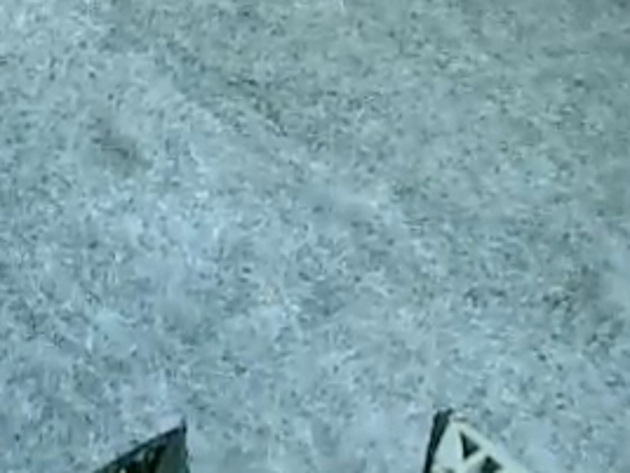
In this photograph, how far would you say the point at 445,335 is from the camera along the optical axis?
19.2 centimetres

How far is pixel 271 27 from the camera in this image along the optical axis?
0.215 m

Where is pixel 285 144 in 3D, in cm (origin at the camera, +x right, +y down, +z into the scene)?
(-0.6, -1.7, 20.3)

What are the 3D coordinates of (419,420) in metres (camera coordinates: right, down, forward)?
(0.018, 0.032, 0.184)

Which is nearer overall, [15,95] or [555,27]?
[15,95]

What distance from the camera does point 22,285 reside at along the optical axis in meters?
0.180

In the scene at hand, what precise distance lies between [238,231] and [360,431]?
0.140 ft

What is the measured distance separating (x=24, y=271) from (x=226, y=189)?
40 mm

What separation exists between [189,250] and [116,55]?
0.142 ft

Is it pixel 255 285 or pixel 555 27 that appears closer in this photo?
pixel 255 285

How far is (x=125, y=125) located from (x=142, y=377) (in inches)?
1.95

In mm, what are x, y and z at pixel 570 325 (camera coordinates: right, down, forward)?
(47, 17, 198)

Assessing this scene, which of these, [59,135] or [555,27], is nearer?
[59,135]

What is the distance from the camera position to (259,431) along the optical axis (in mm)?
177

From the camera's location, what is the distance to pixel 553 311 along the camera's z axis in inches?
7.83

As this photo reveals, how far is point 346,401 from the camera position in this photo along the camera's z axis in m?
0.183

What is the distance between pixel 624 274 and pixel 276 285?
67mm

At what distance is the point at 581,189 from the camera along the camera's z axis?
0.212 metres

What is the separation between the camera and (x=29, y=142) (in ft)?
0.631

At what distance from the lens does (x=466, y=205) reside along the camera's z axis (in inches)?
8.09

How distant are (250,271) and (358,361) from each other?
2.5 centimetres
